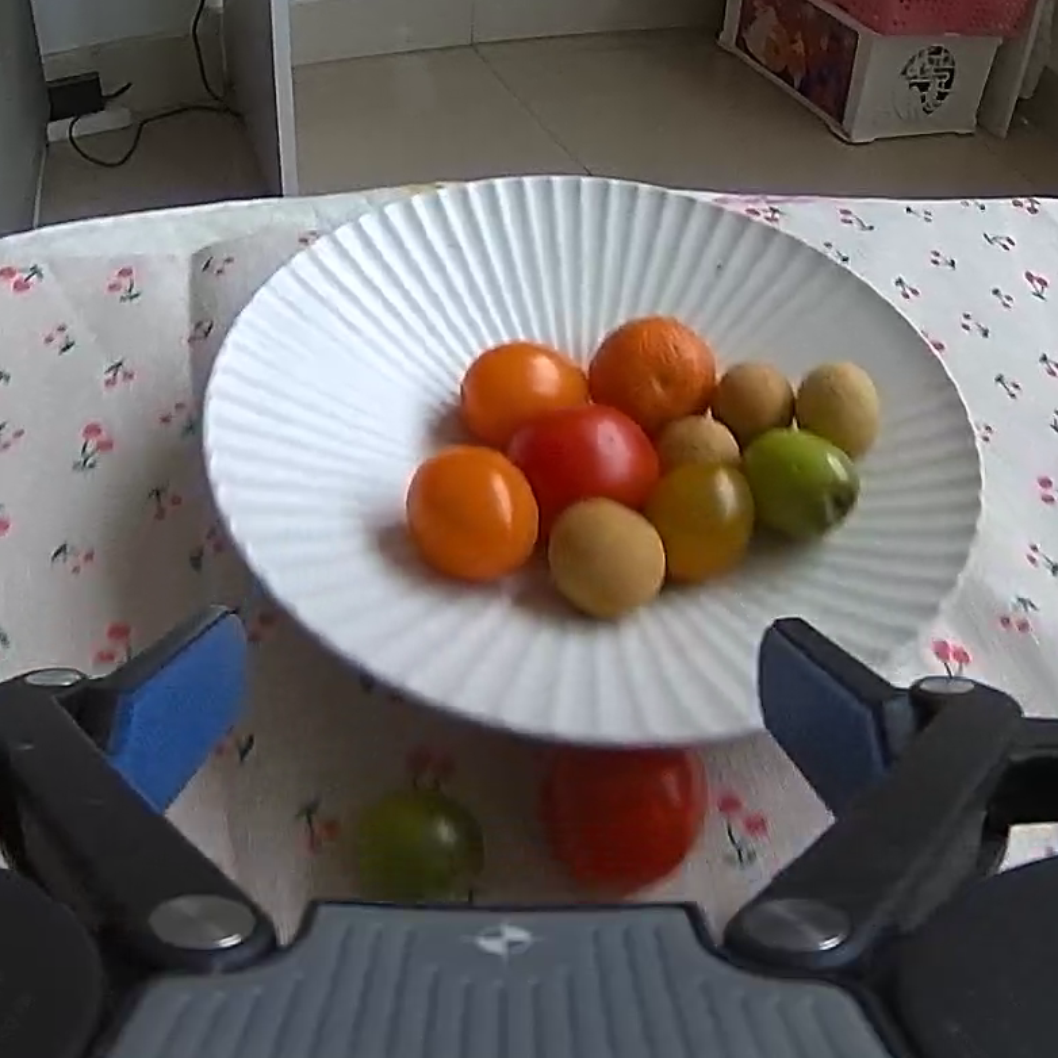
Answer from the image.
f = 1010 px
> If you faced the camera, which of your ears, left or right, would be farther from the cloth at (296, 770)?
Left.
> Could the gripper sweep through the whole left half of the photo and hit the part of the white ribbed plate at (318, 421)?
Yes.
> In a mirrored, selfie-style preview of this shot, which way from the orange tomato at (474, 512) is the yellow-green tomato at (700, 518): right or left?
Left.
> A curtain drawn sideways across the camera's view hides the green fruit at (801, 482) sooner than the red tomato at (585, 457). Was it drawn from the right or left?
Right.
